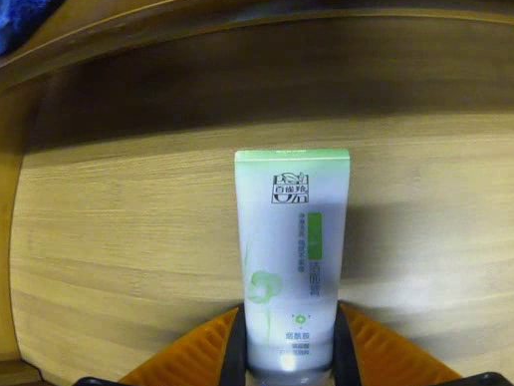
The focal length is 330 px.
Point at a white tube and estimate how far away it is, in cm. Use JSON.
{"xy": [291, 181], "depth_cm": 10.2}
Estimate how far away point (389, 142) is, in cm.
17.6
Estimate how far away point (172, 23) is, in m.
0.075
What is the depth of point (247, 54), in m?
0.206
